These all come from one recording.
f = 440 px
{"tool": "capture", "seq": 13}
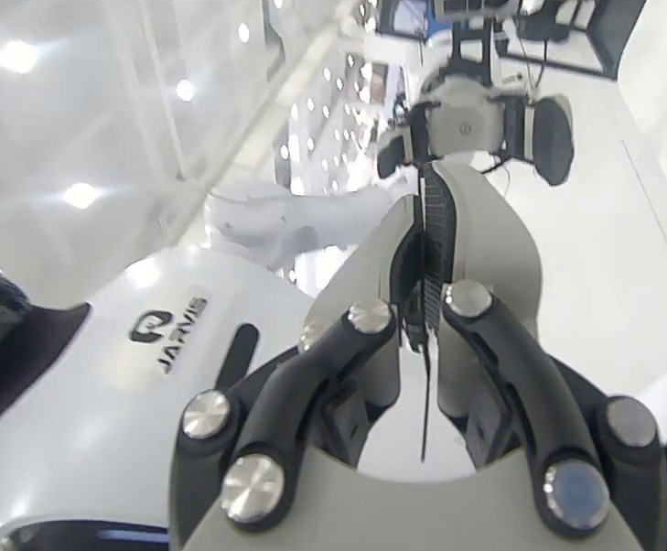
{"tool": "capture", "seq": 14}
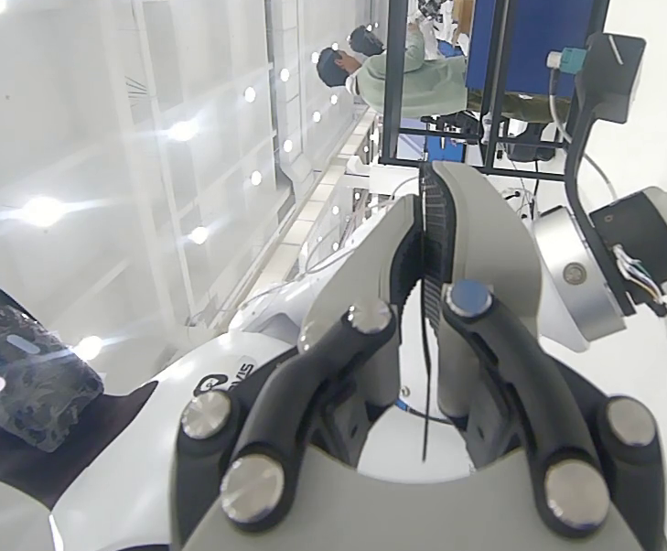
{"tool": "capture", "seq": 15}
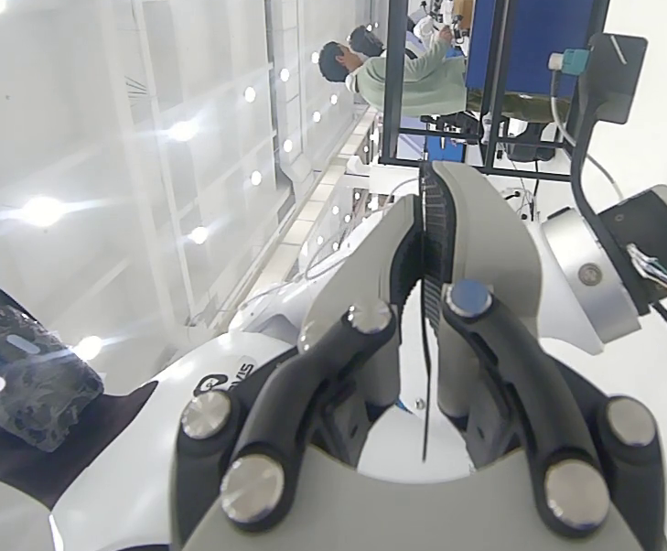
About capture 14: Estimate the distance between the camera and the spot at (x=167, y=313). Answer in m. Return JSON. {"value_m": 5.01}
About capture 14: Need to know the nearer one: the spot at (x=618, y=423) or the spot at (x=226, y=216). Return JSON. {"value": "spot at (x=618, y=423)"}
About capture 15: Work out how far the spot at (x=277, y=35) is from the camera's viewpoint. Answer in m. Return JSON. {"value_m": 5.85}
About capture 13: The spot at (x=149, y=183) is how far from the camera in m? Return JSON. {"value_m": 4.81}
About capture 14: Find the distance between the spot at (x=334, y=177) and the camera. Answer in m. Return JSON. {"value_m": 6.73}
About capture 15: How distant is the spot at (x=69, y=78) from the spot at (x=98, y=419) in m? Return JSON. {"value_m": 3.91}
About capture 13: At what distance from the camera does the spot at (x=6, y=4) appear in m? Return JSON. {"value_m": 2.98}
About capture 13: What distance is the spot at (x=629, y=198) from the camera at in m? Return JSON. {"value_m": 1.56}
